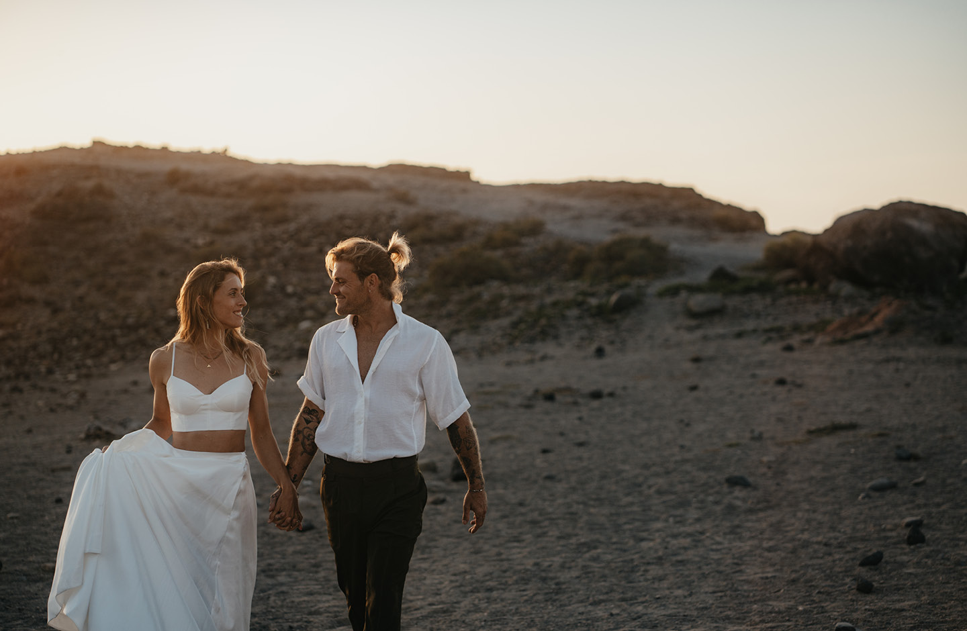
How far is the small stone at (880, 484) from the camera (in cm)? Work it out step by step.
Edges: (866, 487), (897, 482)
True size ≈ 25.1 cm
Apparent size = √((897 - 866)² + (487 - 482)²) = 31 px
Focal length ≈ 770 px
Depth = focal length × true size / apparent size = 770 × 25.1 / 31 = 623.5 cm
